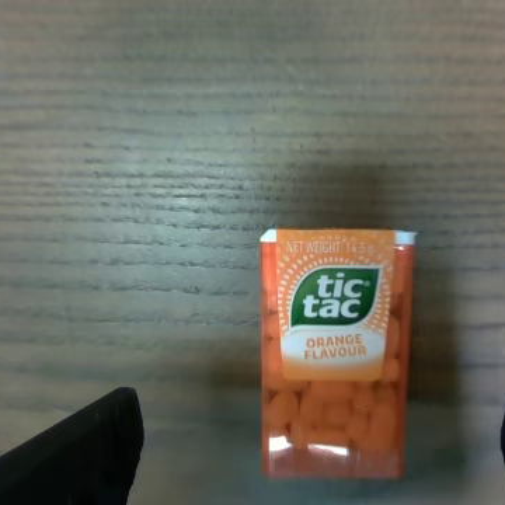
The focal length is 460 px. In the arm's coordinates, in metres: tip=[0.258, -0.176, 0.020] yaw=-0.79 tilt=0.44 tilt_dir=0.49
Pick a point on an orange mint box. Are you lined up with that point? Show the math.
Orange mint box: pixel (334, 355)
Spot straight below the gripper: (313, 419)
Offset right in the picture ≈ 0.004 m
Offset up in the picture ≈ 0.014 m
Picture right, in the arm's axes = (cos(yaw), sin(yaw)) = (cos(-0.79), sin(-0.79)) = (0.704, -0.710)
Picture up, in the arm's axes = (-sin(yaw), cos(yaw)) = (0.710, 0.704)
Move = offset right · picture right + offset up · picture up = 0.004 · (0.704, -0.710) + 0.014 · (0.710, 0.704) = (0.013, 0.007) m
Goal = tip + move = (0.258, -0.176) + (0.013, 0.007) = (0.271, -0.169) m
Distance to move = √(0.013² + 0.007²) = 0.015 m
Lined up (within 0.02 m)? 0.015 < 0.02, so yes
